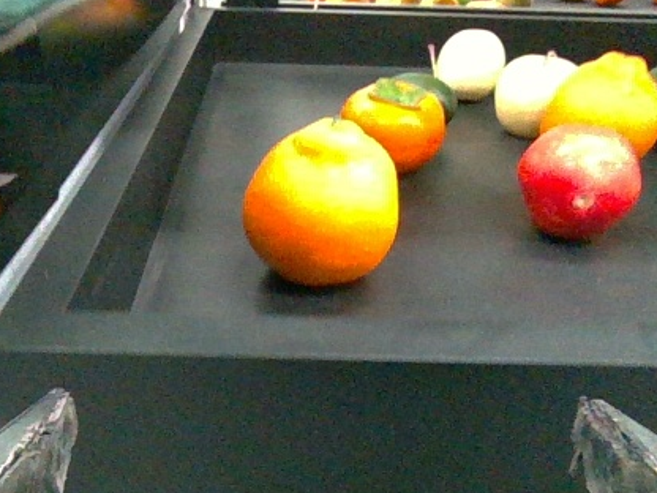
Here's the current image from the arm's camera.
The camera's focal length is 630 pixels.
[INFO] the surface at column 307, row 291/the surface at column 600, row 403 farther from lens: The surface at column 307, row 291.
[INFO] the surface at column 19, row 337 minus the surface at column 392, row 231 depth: -0.16 m.
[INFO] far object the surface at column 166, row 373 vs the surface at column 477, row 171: The surface at column 477, row 171.
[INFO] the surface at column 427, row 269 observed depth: 0.40 m.
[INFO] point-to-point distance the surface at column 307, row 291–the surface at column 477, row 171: 0.26 m.
